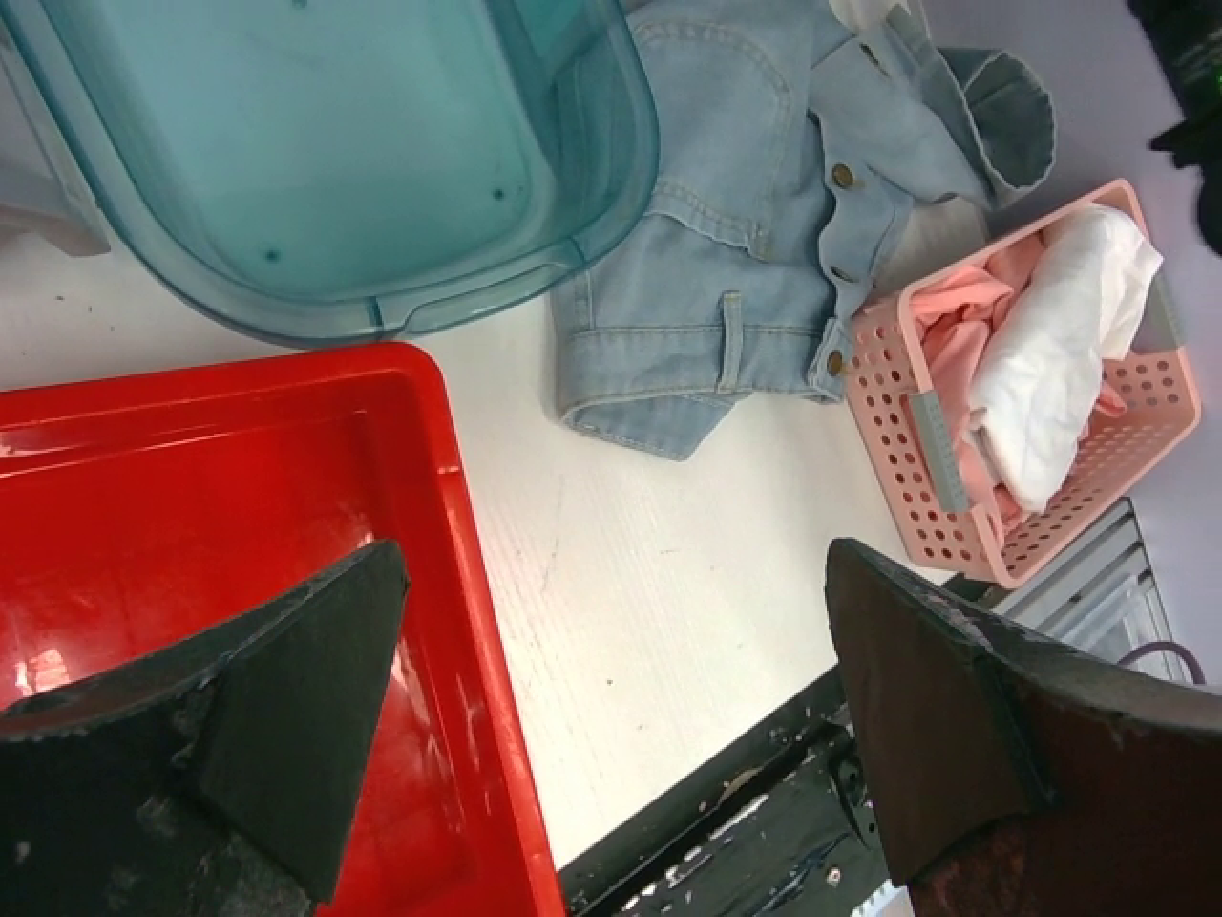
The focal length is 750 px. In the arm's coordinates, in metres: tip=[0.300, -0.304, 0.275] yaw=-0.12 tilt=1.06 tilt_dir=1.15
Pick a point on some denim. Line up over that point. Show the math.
Denim: at (728, 300)
Spot straight below the gripper: (380, 547)
Error right in the image: about 0.186 m
Error up in the image: about 0.140 m
Image right, in the arm's axes = (cos(yaw), sin(yaw)) = (cos(-0.12), sin(-0.12)) = (0.993, -0.120)
Image up, in the arm's axes = (-sin(yaw), cos(yaw)) = (0.120, 0.993)
Move = error right * image right + error up * image up = 0.186 * (0.993, -0.120) + 0.140 * (0.120, 0.993) = (0.201, 0.117) m
New position = tip + move = (0.300, -0.304) + (0.201, 0.117) = (0.501, -0.187) m
Length of the move = sqrt(0.201^2 + 0.117^2) = 0.233 m
Lined up already (within 0.02 m)? 0.233 >= 0.02, so no
